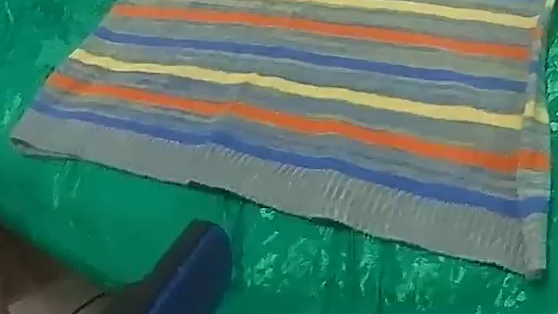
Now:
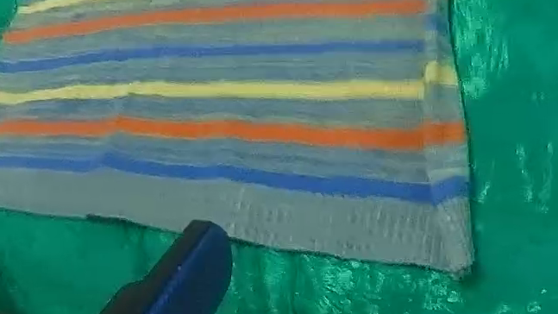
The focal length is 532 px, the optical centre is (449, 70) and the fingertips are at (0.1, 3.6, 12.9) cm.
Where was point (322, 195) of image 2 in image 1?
[420, 197]
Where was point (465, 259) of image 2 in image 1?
[540, 263]
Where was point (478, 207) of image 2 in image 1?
[552, 225]
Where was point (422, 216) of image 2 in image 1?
[506, 225]
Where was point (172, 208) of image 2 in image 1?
[275, 189]
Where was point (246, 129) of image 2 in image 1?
[356, 132]
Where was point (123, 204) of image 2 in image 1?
[228, 179]
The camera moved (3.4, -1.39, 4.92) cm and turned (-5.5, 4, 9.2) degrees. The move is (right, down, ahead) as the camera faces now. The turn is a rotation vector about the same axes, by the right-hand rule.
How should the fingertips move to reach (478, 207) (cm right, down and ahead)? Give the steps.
Match in image 1: (552, 225)
Lens distortion: too large to triangulate
Depth by eye ≈ 23.9 cm
Right of the camera = (x - centre x) · depth / focal length = (478 - 449) · 23.9 / 532 = 1.3 cm
Down from the camera = (y - centre y) · depth / focal length = (207 - 70) · 23.9 / 532 = 6.2 cm
From the fingertips = (right, down, depth) - fingertips = (1.3, 6.2, 23.9) - (0.1, 3.6, 12.9) = (1.2, 2.6, 11.0) cm
Between the fingers? no
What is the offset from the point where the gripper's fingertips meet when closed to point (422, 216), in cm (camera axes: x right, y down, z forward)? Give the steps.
Match in image 1: (506, 225)
Lens distortion: too large to triangulate
Depth by eye ≈ 23.6 cm
Right of the camera ≈ -1.2 cm
Down from the camera ≈ 6.7 cm
From the fingertips = (right, down, depth) - fingertips = (-1.2, 6.7, 23.6) - (0.1, 3.6, 12.9) = (-1.3, 3.1, 10.7) cm
Between the fingers? no
